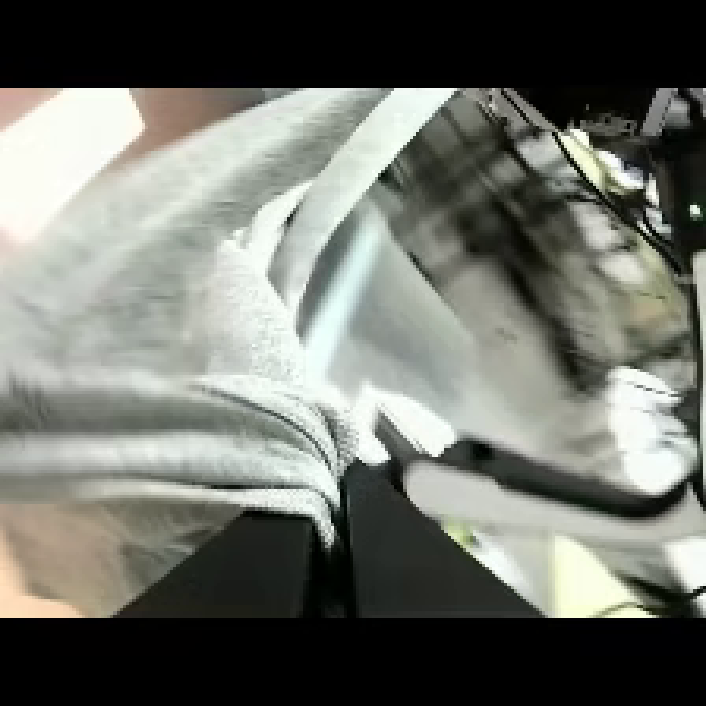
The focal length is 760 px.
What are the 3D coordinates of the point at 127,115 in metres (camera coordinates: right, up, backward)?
(-0.223, 0.278, -0.838)

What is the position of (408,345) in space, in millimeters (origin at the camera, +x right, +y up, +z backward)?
(114, 29, -1095)

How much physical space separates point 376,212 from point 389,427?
0.407 meters

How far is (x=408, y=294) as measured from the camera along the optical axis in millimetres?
1161

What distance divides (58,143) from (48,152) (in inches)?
0.81

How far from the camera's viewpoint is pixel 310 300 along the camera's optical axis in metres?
0.955

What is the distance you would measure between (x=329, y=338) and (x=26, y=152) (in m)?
0.407

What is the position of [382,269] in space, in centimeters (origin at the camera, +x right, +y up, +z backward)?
(8.0, 14.3, -113.3)

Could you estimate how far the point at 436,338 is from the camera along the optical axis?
117.5 cm

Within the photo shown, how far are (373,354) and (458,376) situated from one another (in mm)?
215

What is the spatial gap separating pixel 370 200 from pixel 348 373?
37.8 centimetres

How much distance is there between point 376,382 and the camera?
98.9 cm

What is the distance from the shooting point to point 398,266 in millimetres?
1174

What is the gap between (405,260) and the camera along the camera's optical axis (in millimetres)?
1205

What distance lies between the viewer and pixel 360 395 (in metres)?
0.938

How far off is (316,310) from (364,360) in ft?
0.317

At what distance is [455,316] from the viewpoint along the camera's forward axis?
1281mm

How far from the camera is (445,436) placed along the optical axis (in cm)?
105.3
